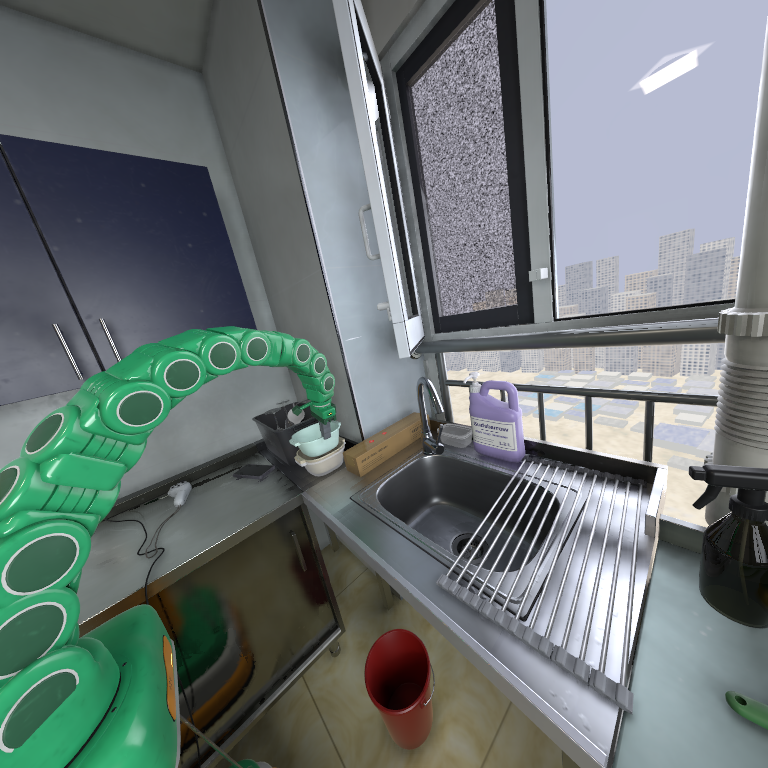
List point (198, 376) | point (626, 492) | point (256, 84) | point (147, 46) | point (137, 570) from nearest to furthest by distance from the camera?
point (198, 376), point (626, 492), point (137, 570), point (256, 84), point (147, 46)

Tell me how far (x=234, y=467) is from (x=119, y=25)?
1.71m

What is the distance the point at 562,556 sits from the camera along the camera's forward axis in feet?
1.78

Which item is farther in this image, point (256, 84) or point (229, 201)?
point (229, 201)

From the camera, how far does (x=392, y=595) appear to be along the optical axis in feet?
4.40

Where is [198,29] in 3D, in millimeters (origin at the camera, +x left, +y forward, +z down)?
(701, 1018, -1340)

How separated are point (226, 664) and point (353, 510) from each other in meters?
0.66

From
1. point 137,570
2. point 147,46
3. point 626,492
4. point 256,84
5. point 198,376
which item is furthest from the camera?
point 147,46

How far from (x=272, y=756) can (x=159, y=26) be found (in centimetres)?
259.7

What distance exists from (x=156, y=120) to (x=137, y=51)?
0.756 feet

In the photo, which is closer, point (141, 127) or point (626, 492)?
point (626, 492)

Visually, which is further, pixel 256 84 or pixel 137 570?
pixel 256 84

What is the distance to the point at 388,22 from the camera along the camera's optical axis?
0.93m

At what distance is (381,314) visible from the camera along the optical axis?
44.24 inches

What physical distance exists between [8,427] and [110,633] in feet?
2.99

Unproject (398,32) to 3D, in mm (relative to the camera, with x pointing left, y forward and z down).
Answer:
(-50, 926, -1209)

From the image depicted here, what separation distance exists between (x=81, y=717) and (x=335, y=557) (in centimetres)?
142.1

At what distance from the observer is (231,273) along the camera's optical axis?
1089 mm

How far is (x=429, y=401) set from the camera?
1.35 meters

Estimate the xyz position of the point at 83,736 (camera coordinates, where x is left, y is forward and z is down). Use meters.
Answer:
(0.392, 0.351, 0.460)

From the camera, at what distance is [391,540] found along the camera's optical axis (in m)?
0.67

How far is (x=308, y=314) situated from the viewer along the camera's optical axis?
3.686 feet

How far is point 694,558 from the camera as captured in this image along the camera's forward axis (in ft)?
1.61
